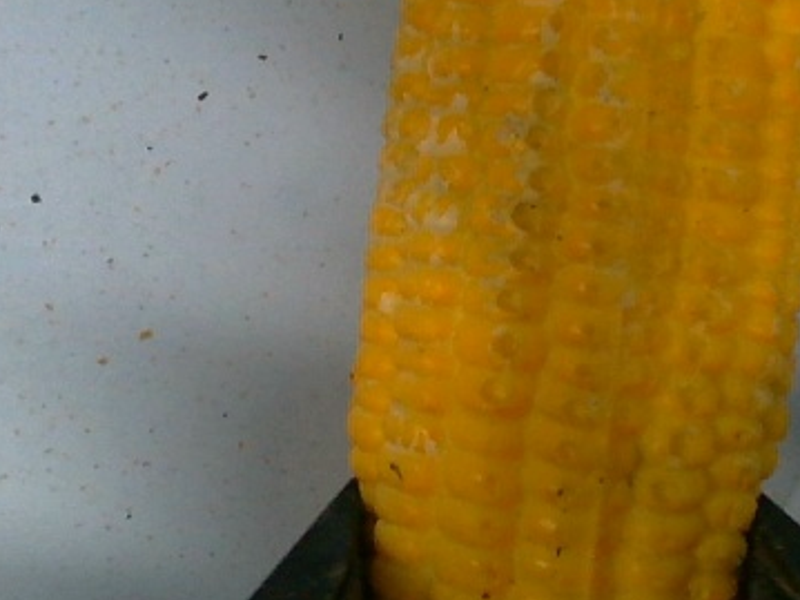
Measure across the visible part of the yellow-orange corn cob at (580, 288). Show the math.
Physical size ≈ 4.3 cm
Edges: (368, 266), (796, 312)
Size in the image = √((796 − 368)² + (312 − 266)²) = 430 px
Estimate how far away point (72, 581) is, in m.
0.12
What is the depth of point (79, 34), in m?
0.12
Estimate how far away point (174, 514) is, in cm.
12.8
